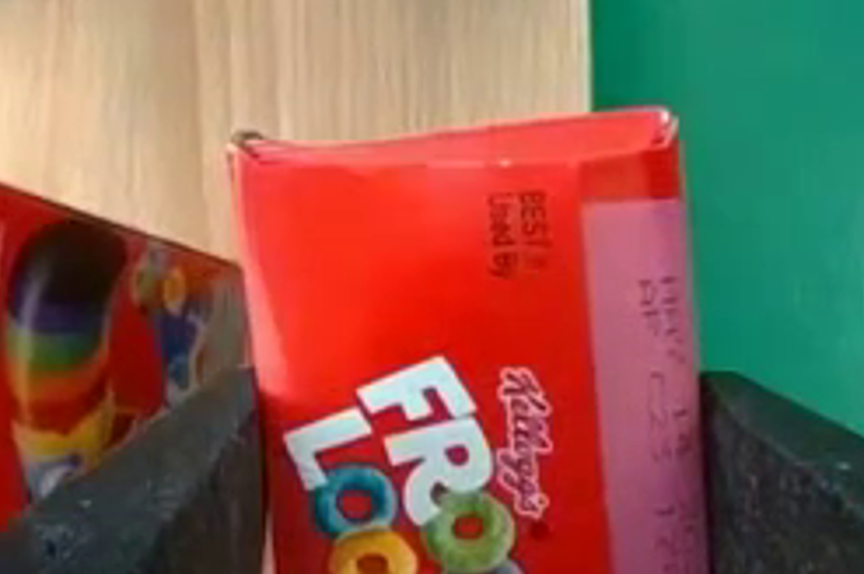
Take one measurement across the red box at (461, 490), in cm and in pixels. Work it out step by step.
Actual span ≈ 3.6 cm
Endpoints: (274, 507), (699, 470)
Span in the image = √((699 - 274)² + (507 - 470)²) = 427 px
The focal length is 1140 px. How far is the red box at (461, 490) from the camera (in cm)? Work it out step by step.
Depth = focal length · actual span / span in the image = 1140 · 3.6 / 427 = 9.6 cm
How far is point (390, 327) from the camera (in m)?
0.095
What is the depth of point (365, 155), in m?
0.095
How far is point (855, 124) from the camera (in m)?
0.356
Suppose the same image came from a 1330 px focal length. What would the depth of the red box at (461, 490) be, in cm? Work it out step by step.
Depth = focal length · actual span / span in the image = 1330 · 3.6 / 427 = 11.2 cm
